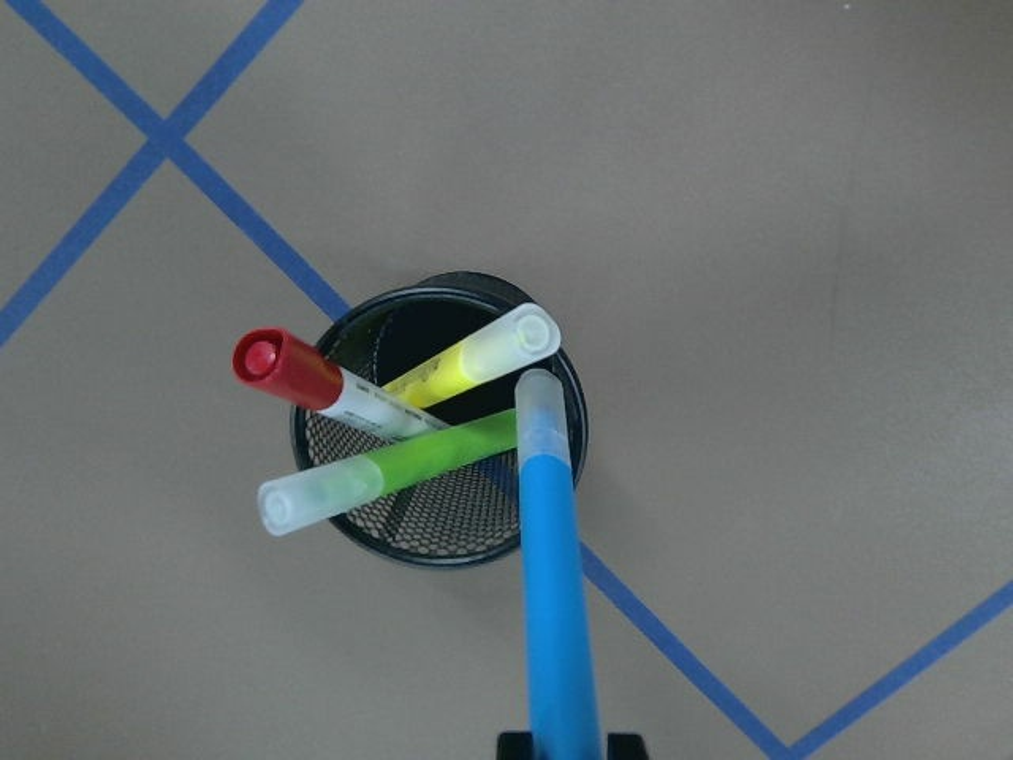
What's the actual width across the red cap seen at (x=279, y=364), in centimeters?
Somewhere near 1.5 cm.
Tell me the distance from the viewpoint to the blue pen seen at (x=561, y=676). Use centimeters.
15.8 cm from the camera.
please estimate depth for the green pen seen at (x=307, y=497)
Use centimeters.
It's roughly 20.8 cm from the lens.
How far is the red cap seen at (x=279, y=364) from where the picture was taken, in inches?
Roughly 7.3 in from the viewpoint.
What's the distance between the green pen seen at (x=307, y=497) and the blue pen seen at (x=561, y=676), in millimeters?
About 90 mm.
